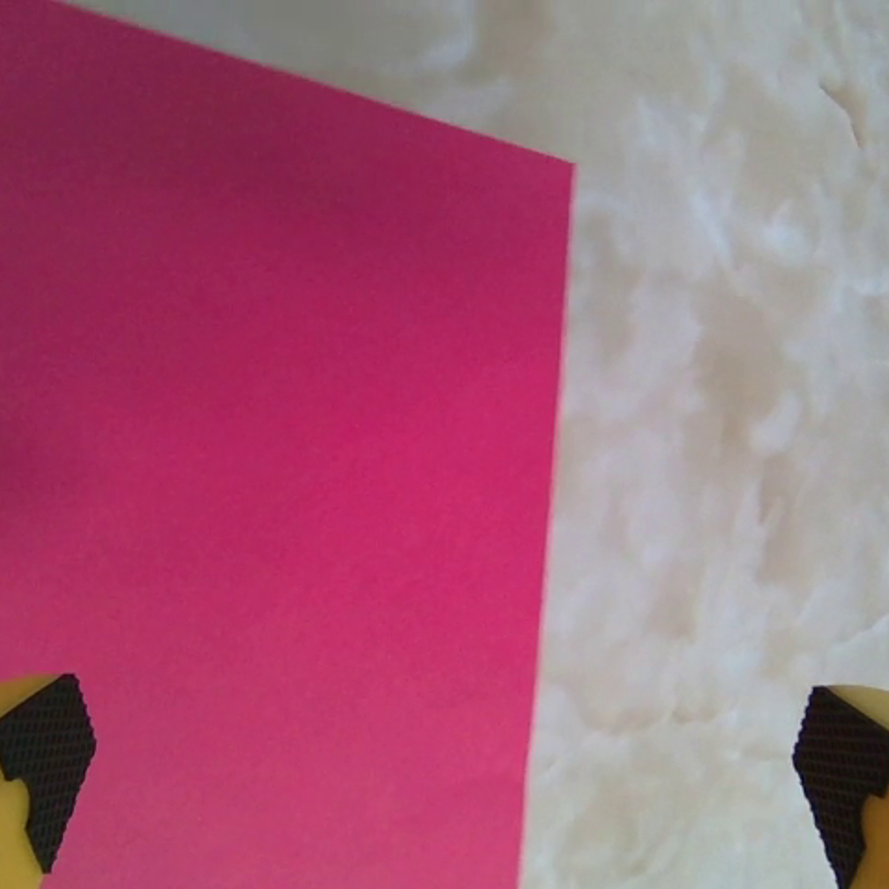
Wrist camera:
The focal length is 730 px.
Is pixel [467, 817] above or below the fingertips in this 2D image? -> below
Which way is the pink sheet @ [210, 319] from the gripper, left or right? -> left
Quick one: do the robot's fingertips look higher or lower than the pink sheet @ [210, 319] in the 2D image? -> lower
